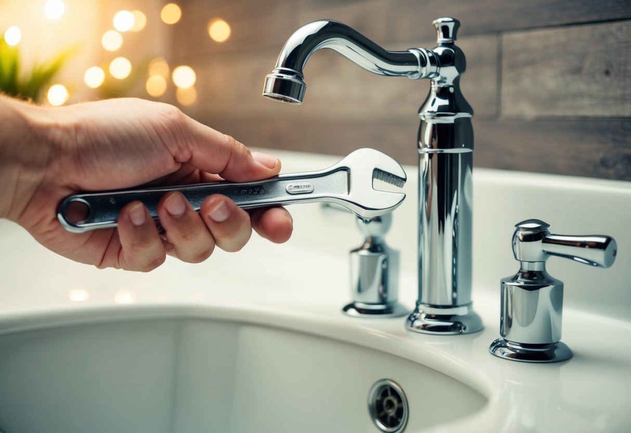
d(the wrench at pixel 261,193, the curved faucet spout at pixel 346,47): 0.115 meters
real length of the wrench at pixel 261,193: 0.235 meters
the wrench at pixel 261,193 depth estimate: 0.652 meters
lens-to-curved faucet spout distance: 0.617 meters
